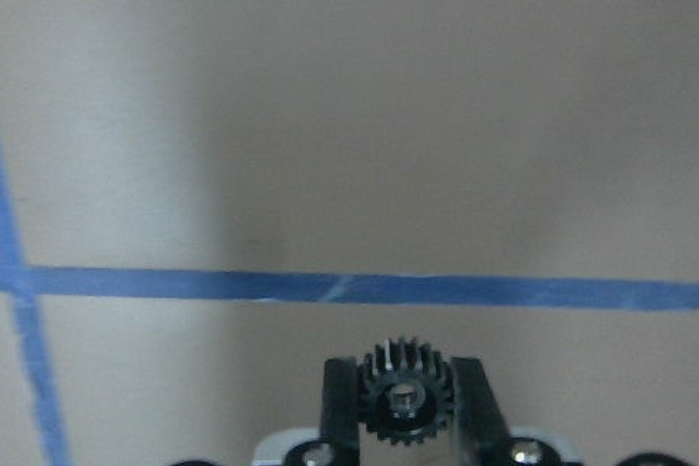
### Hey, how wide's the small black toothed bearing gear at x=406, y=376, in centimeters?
2.0 centimeters

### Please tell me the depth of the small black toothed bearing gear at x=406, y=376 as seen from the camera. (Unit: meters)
0.144 meters

